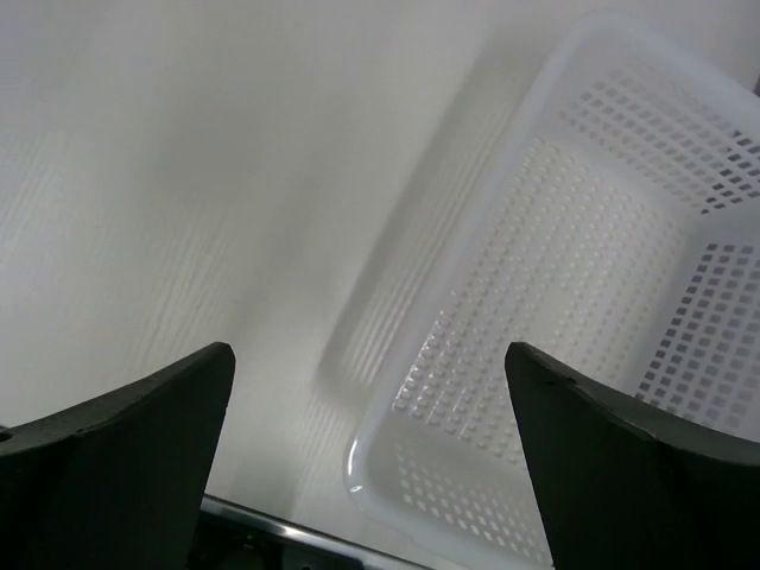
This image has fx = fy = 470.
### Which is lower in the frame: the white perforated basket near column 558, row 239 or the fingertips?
The fingertips are lower in the frame.

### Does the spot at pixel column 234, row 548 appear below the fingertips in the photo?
Yes.

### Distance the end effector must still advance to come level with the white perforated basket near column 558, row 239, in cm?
20.2cm along the approach axis.

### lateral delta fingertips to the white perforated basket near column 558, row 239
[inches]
6.1in to the right or so.

